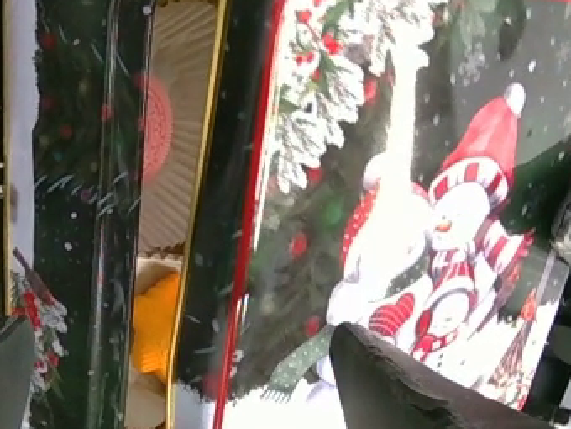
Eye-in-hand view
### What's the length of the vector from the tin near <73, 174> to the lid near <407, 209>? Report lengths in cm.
roughly 9.2cm

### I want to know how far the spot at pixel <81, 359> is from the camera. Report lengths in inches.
roughly 7.4in

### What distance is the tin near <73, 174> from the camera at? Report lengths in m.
roughly 0.175m

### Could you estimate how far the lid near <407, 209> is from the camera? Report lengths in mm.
roughly 184mm

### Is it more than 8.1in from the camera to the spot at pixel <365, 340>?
no

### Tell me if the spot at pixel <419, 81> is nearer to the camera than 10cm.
no

